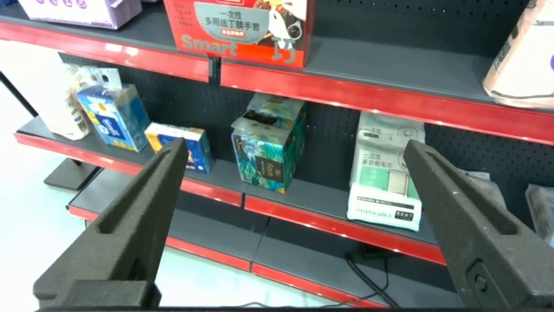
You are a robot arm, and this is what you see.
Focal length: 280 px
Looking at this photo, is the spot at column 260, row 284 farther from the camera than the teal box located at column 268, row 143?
Yes
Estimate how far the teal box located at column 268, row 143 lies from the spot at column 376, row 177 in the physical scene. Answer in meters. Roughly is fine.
In the real scene, the spot at column 376, row 177 and the teal box located at column 268, row 143 are separated by 0.28 meters, point to point.
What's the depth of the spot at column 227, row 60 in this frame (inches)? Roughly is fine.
The camera is separated from the spot at column 227, row 60 by 19 inches.
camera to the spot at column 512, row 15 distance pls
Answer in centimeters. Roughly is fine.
Along the camera's viewing axis, the spot at column 512, row 15 is 54 centimeters out.
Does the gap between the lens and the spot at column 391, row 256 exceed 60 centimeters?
Yes
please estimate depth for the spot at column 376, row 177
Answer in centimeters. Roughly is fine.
The spot at column 376, row 177 sits 69 centimeters from the camera.
